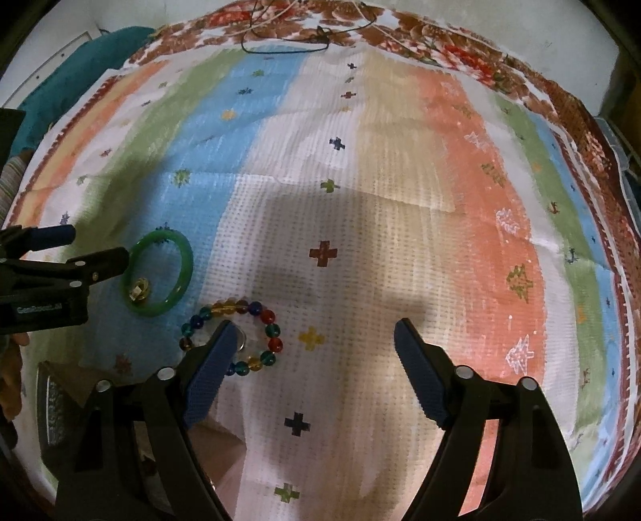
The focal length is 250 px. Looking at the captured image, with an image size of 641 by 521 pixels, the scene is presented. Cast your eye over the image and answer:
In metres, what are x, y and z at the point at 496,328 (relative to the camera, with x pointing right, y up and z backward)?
(0.144, -0.054, -0.159)

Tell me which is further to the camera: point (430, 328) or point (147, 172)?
point (147, 172)

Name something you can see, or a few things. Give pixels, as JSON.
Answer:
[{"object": "bangle", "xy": [160, 275]}, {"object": "bead bracelet", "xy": [272, 330]}]

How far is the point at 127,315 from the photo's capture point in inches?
5.91

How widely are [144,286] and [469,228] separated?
0.918 feet

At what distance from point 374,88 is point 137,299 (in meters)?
0.370

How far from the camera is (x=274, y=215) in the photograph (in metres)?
0.185

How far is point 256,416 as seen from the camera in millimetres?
130

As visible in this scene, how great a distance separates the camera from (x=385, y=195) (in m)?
0.196

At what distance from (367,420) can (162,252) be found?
19.7 cm

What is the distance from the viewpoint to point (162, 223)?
0.599 feet

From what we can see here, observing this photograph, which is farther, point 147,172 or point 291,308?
point 147,172

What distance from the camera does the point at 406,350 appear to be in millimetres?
100

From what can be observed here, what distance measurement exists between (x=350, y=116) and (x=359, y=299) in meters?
0.201

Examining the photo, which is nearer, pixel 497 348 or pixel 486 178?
pixel 497 348

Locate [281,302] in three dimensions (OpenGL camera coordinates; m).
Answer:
(-0.025, -0.026, -0.159)

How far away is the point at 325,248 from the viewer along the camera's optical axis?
175mm

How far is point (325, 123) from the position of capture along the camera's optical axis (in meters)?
0.229
